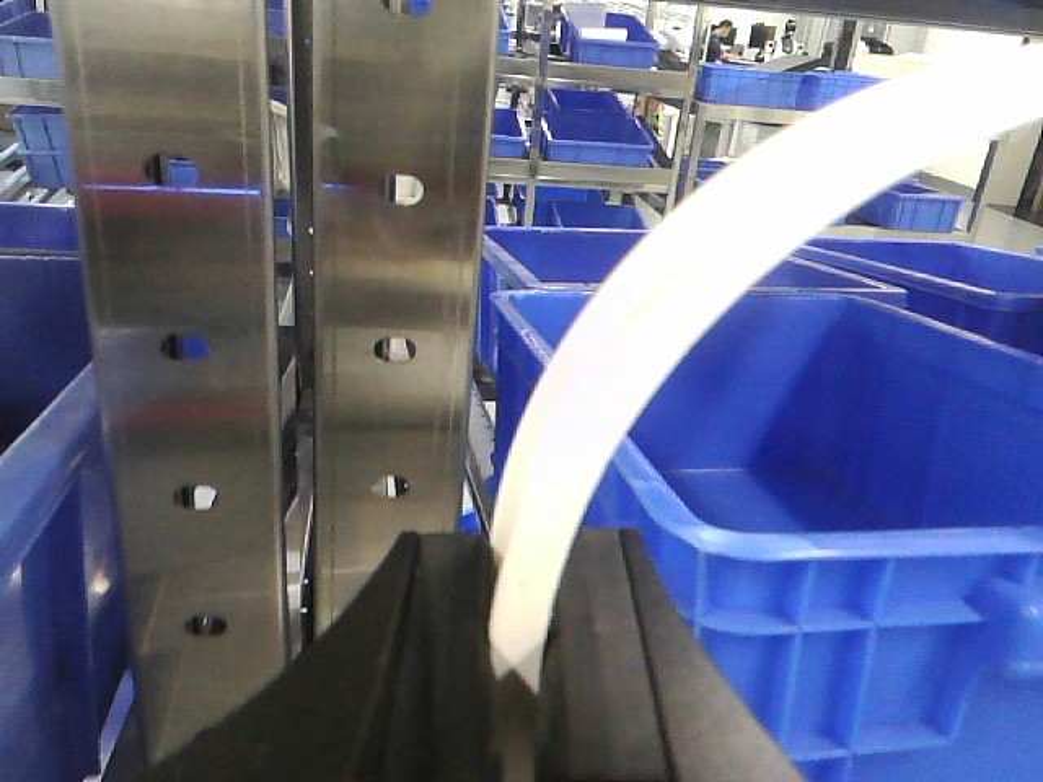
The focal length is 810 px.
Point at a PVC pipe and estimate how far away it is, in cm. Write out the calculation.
Pixel: (685, 277)
Endpoints: (498, 566), (945, 63)
Size in pixels = √((945 − 498)² + (566 − 63)²) = 673 px
Physical size ≈ 7.6 cm
Depth = focal length × physical size ÷ size in pixels = 810 × 7.6 ÷ 673 = 9.1 cm
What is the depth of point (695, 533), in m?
0.25
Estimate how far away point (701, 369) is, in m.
0.66
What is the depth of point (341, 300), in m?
0.23
